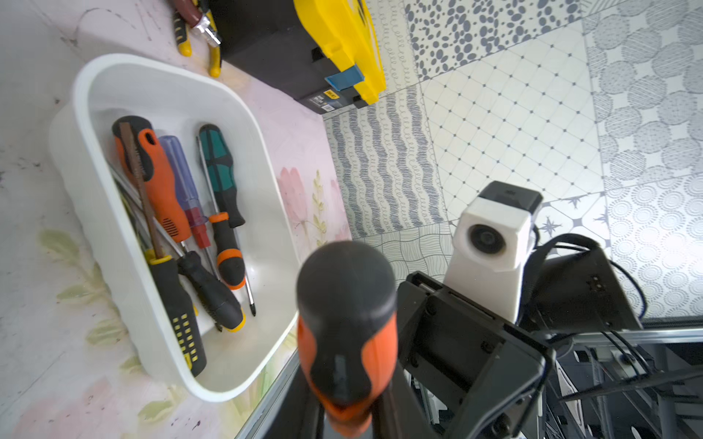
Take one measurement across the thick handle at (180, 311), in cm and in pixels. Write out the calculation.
Actual span ≈ 9.1 cm
Edge pixels: (160, 259), (203, 369)
Span in the image = √((203 - 160)² + (369 - 259)²) = 118 px
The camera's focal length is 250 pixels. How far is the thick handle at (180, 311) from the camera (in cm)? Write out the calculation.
Distance = focal length × actual span / span in the image = 250 × 9.1 / 118 = 19.3 cm
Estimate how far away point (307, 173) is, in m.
0.523
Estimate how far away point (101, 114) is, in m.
0.195
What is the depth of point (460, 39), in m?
0.606
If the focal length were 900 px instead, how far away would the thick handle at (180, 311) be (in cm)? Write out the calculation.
Distance = focal length × actual span / span in the image = 900 × 9.1 / 118 = 69.4 cm
